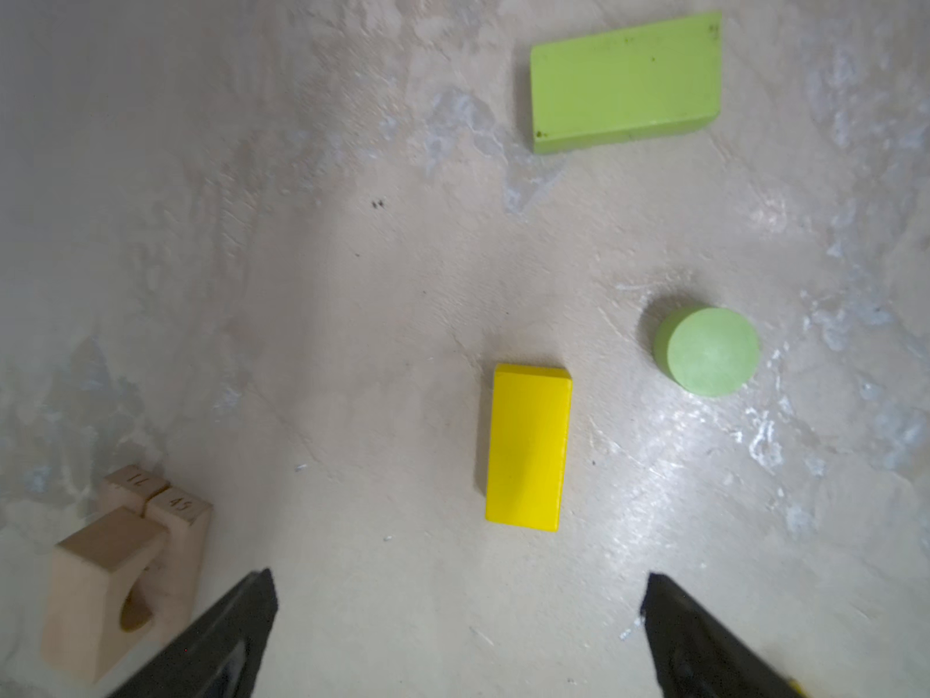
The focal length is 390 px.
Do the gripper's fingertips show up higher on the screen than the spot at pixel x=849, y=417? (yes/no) no
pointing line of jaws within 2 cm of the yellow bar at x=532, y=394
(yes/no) no
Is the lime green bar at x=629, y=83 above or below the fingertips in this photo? above
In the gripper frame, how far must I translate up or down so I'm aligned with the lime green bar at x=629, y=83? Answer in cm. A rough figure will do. up by 10
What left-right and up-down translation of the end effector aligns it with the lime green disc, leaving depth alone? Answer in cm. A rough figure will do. right by 9 and up by 2
